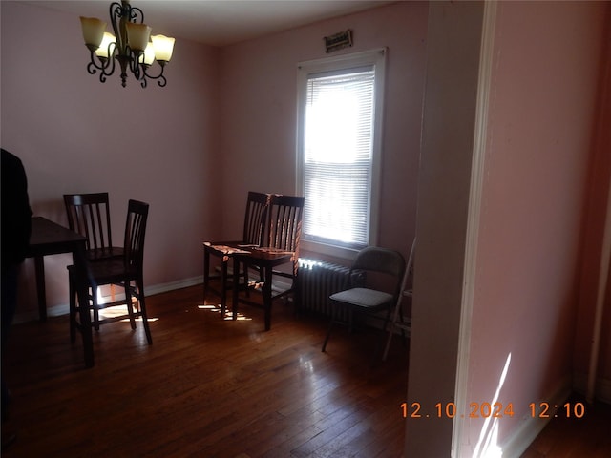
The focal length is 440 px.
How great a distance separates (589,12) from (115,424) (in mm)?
3072

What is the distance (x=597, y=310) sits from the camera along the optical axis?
7.92 feet

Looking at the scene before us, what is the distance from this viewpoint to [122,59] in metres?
2.45

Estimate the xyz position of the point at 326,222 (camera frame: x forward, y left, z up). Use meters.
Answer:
(3.80, -0.19, 0.05)

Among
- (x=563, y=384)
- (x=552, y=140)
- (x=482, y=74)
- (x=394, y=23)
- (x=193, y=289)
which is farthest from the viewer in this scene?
(x=193, y=289)

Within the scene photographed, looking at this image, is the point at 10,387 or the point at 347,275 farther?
the point at 347,275

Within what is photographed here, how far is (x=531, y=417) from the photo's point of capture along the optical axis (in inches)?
84.4

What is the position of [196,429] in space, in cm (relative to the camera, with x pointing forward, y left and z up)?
(219, 55, -101)

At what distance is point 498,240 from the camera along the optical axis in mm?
1636

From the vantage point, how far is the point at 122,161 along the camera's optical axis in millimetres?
3959

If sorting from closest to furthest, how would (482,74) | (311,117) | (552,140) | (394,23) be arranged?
(482,74), (552,140), (394,23), (311,117)

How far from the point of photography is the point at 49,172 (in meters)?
3.53

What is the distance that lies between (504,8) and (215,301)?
11.2 ft

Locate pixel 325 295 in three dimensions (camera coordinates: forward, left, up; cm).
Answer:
(361, -16, -55)

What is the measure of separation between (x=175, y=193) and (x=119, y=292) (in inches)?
42.8

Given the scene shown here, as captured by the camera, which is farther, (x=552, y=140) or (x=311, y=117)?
(x=311, y=117)

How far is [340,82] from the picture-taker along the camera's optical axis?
354cm

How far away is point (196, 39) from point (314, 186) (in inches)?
74.5

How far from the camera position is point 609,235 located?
91.0 inches

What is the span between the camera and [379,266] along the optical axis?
3.20 m

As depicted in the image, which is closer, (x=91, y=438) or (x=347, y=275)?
(x=91, y=438)

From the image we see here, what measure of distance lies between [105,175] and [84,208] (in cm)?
40

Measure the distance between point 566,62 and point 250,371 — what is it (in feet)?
7.85
